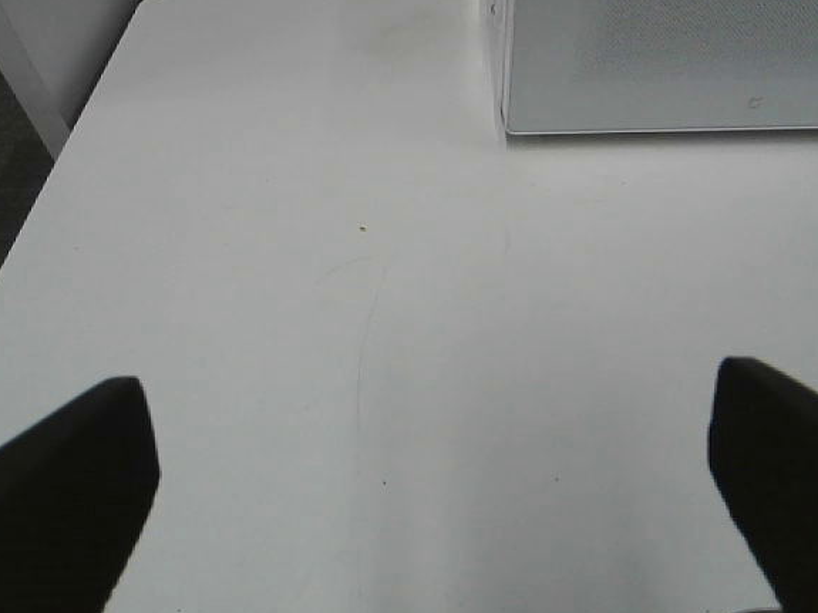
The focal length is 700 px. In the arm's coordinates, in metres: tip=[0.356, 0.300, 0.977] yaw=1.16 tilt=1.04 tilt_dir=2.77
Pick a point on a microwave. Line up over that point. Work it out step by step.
Microwave: pixel (615, 39)
Spot straight below the gripper: below the image
Error right in the image ≈ 0.114 m
Error up in the image ≈ 0.355 m
Image right, in the arm's axes = (cos(yaw), sin(yaw)) = (cos(1.16), sin(1.16)) = (0.399, 0.917)
Image up, in the arm's axes = (-sin(yaw), cos(yaw)) = (-0.917, 0.399)
Move = error right · image right + error up · image up = 0.114 · (0.399, 0.917) + 0.355 · (-0.917, 0.399) = (-0.280, 0.246) m
Target = tip + move = (0.356, 0.300) + (-0.280, 0.246) = (0.076, 0.546) m
Length of the move = √((-0.280)² + 0.246²) = 0.373 m
Already lined up (within 0.02 m)? 0.373 ≥ 0.02, so no
